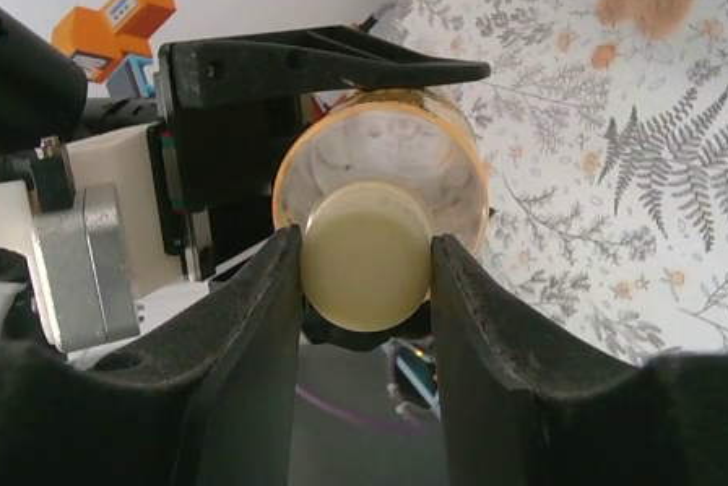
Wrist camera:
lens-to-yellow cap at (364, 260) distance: 14.0 centimetres
